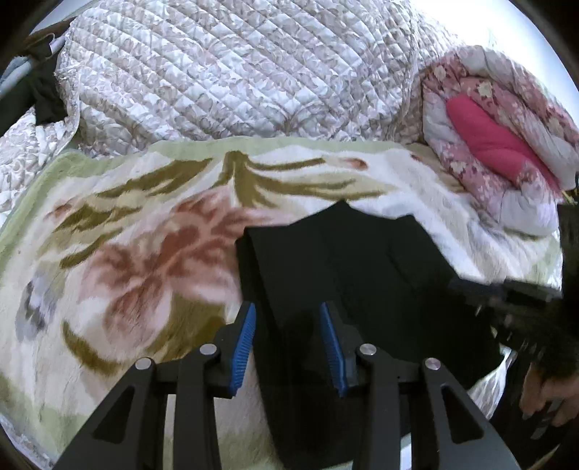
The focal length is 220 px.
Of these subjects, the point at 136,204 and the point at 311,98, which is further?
the point at 311,98

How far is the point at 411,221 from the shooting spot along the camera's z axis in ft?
0.76

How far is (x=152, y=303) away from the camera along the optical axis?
0.17 m

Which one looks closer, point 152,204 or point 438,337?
point 438,337

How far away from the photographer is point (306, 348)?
0.413 feet

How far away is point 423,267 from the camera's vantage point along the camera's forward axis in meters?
0.17

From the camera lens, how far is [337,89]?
363 mm

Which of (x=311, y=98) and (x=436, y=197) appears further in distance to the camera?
(x=311, y=98)

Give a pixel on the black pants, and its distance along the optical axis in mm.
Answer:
[343, 274], 167 mm

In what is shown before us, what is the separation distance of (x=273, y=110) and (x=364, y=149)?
200mm

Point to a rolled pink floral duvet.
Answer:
[499,144]

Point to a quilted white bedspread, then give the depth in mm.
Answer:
[235,72], 322 mm

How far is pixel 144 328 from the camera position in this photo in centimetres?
14.8

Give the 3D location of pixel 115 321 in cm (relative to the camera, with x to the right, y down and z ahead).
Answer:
(-15.2, 6.5, 14.7)

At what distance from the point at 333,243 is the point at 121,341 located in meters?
0.20

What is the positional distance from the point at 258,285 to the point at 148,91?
0.43 meters

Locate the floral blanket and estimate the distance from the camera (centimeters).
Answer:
(137, 253), 20.4 centimeters

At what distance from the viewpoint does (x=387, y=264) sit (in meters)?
0.18

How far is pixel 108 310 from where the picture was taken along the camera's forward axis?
0.15m

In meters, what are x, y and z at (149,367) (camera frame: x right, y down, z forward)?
(-0.050, 0.043, 0.061)

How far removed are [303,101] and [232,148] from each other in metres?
0.18
